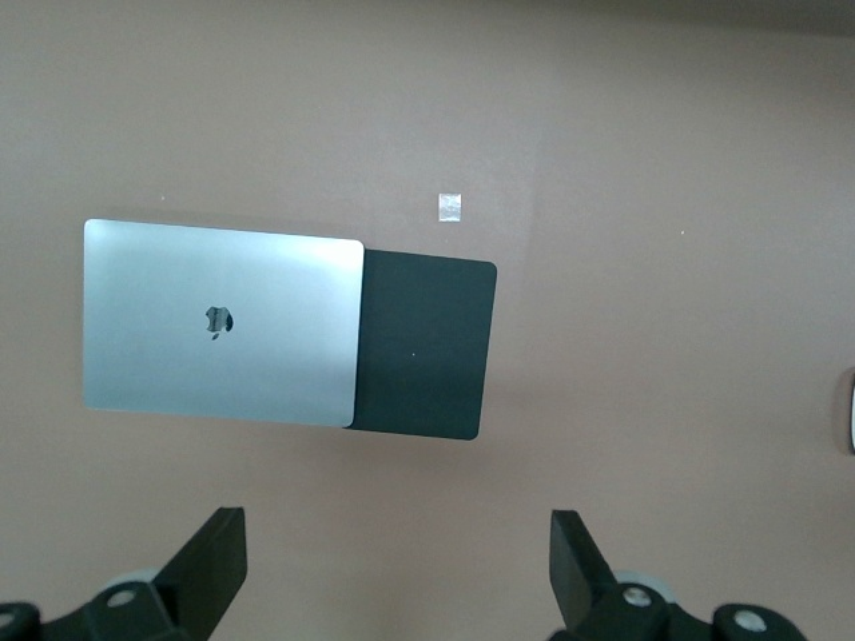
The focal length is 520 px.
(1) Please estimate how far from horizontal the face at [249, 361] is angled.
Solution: about 1 degree
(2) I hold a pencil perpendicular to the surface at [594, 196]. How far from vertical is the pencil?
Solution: about 0 degrees
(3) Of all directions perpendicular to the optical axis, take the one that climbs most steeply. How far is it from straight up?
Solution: about 83 degrees
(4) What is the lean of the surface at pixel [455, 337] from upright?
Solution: about 89 degrees
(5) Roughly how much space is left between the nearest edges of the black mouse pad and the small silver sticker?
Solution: about 4 centimetres
